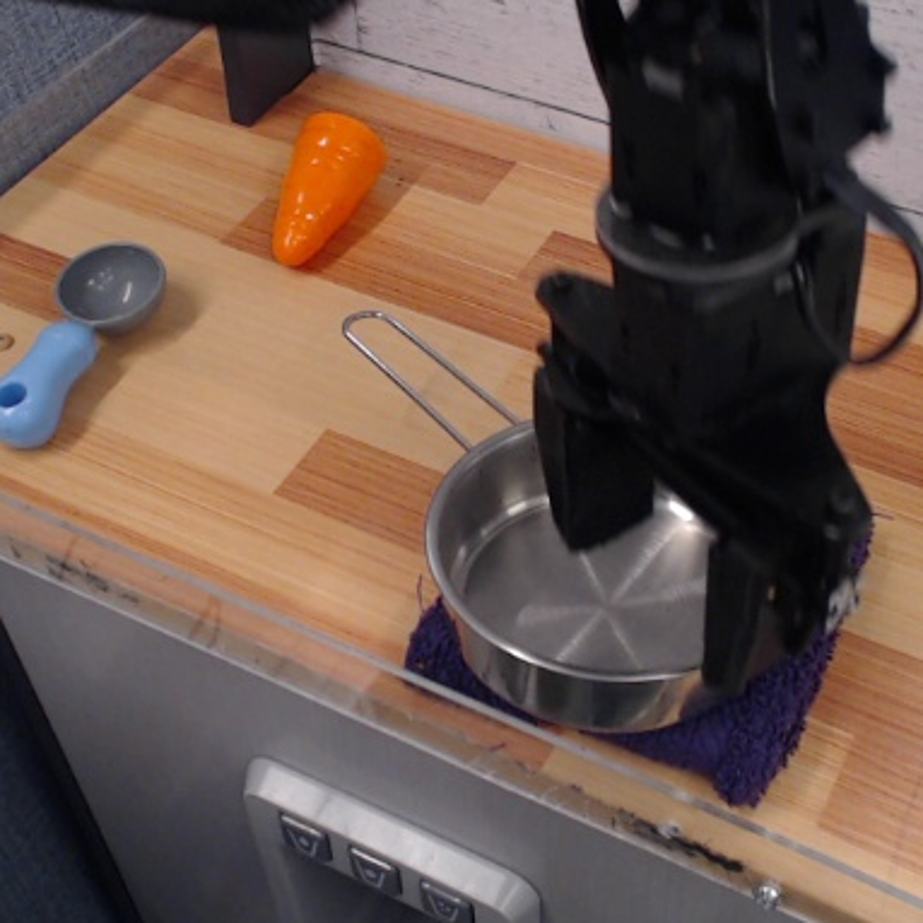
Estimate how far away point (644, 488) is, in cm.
36.8
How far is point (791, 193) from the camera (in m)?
0.282
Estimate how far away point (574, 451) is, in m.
0.343
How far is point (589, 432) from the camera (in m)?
0.343
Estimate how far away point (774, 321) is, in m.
0.294
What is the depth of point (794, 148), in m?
0.258
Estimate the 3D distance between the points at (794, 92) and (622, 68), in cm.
3.2
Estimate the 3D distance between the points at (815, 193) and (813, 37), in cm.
3.5
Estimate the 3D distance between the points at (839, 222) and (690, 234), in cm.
3.6
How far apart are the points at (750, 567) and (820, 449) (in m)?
0.028
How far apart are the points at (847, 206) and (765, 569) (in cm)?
7.4
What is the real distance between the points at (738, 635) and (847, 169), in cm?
9.9
